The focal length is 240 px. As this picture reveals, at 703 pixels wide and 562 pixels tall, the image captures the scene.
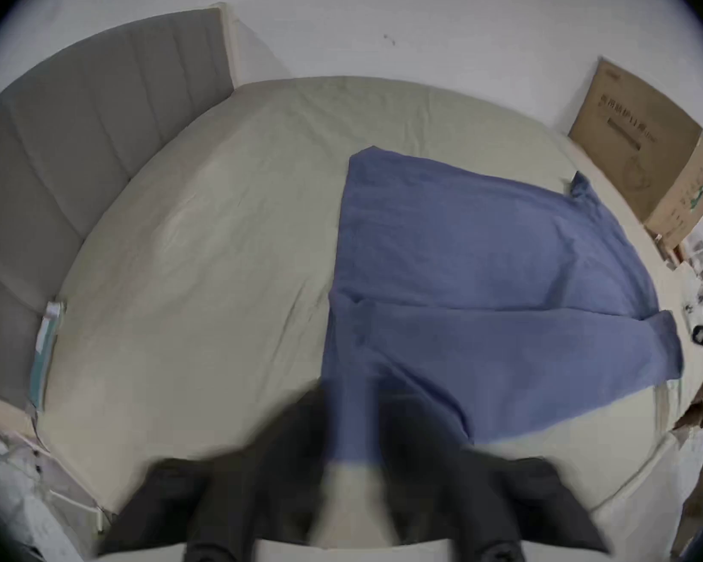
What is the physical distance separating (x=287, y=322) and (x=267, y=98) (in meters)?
0.690

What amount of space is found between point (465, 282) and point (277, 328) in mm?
196

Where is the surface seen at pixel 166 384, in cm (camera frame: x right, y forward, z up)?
(-16.7, 16.5, -9.4)

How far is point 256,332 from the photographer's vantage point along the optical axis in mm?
201

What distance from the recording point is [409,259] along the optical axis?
0.253m

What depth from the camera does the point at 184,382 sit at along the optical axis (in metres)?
0.169

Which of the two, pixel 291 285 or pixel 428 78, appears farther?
pixel 428 78

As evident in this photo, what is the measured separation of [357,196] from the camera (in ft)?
0.998

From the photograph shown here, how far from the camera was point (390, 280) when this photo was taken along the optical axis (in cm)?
23.7

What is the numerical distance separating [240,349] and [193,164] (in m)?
0.365

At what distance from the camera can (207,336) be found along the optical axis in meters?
0.195

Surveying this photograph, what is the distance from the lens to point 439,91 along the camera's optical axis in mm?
721

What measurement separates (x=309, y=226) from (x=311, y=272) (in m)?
0.064

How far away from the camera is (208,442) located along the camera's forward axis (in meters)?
0.145

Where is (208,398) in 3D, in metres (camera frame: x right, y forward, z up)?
(-0.120, 0.165, -0.099)

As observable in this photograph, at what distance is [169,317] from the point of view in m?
0.199

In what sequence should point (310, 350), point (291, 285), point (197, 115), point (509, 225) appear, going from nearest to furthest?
point (310, 350)
point (291, 285)
point (509, 225)
point (197, 115)

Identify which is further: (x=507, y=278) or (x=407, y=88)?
(x=407, y=88)

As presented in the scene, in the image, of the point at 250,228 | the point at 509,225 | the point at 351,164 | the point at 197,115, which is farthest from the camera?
the point at 197,115

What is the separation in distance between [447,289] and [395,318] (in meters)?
0.067

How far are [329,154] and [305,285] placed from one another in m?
0.249

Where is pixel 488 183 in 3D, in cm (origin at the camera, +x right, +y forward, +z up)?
(23.2, 35.1, 16.5)

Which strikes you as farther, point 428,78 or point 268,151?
point 428,78
